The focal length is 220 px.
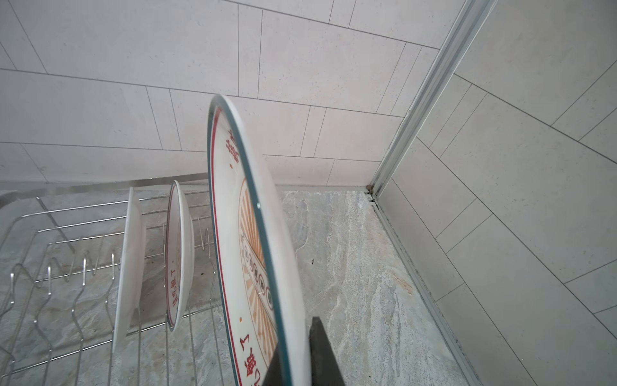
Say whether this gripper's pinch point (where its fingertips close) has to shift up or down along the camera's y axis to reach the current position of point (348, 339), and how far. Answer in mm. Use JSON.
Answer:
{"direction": "down", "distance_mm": 151}

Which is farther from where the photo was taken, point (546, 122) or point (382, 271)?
point (382, 271)

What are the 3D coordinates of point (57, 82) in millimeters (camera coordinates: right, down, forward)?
(-393, -194, 356)

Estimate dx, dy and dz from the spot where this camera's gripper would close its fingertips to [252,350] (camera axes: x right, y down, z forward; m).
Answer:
(-0.034, 0.054, 0.077)

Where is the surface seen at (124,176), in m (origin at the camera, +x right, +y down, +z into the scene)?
(-0.391, -0.069, 0.492)

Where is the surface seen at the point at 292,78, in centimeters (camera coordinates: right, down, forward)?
(-0.8, -23.6, 42.0)

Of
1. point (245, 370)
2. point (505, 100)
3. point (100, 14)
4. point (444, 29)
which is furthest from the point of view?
point (444, 29)

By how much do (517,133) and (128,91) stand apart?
657 millimetres

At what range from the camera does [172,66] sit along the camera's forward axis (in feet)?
1.218

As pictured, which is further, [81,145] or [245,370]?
[81,145]

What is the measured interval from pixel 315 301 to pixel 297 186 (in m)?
0.302

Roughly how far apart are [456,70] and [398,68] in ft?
0.365

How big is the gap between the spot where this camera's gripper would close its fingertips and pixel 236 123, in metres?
0.083

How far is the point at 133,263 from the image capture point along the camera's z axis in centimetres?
21.6

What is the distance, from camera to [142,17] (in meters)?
0.323

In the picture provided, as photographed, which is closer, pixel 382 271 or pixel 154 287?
pixel 154 287

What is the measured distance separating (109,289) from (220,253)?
273mm

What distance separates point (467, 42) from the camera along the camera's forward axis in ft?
1.319

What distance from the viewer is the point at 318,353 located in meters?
0.070

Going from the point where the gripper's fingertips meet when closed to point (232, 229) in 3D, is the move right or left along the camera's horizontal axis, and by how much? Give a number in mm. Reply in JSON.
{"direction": "left", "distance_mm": 54}

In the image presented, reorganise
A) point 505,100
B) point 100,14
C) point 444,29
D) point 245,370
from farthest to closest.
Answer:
point 444,29, point 505,100, point 100,14, point 245,370

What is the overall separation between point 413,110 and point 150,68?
537 mm

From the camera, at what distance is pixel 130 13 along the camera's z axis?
317 mm

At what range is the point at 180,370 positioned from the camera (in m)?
0.290

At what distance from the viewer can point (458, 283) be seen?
1.428 ft

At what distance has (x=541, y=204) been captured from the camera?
0.318 m

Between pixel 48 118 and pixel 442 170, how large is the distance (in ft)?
2.511
